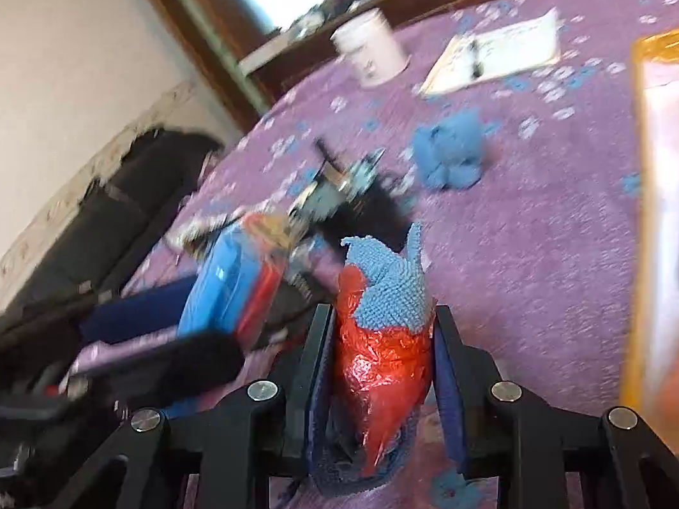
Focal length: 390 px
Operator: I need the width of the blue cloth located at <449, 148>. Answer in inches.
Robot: 2.1
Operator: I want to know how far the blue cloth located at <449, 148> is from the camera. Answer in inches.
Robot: 10.6
